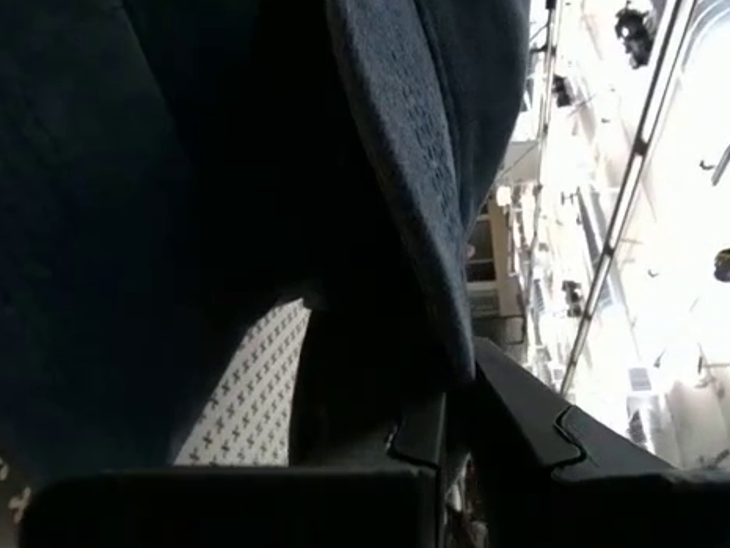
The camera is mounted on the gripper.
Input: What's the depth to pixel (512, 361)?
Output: I'd say 0.089 metres.
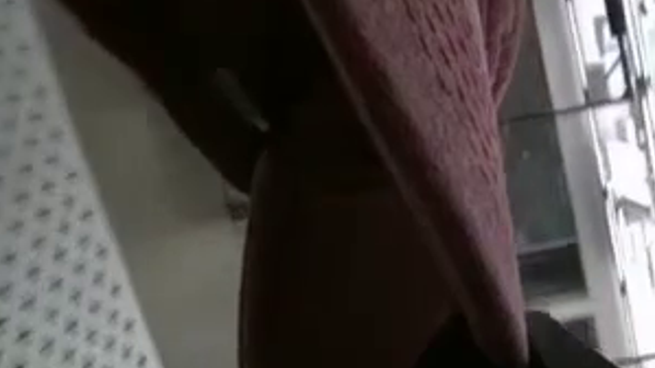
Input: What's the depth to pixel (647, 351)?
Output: I'd say 3.939 metres.
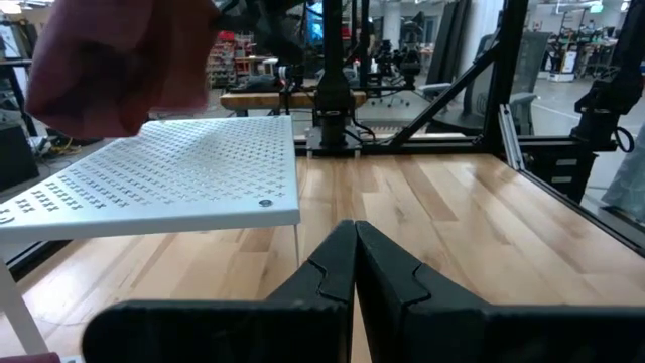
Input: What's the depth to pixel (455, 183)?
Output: I'd say 0.583 metres.
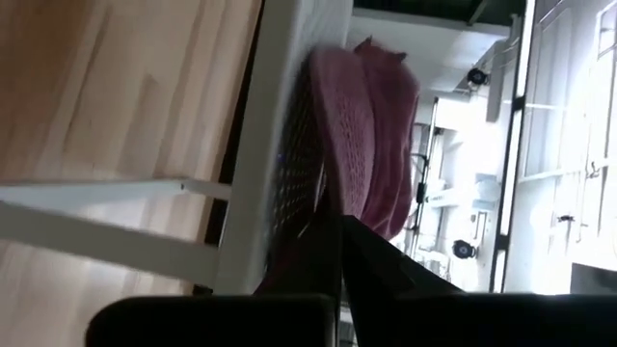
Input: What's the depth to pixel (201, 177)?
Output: I'd say 0.365 metres.
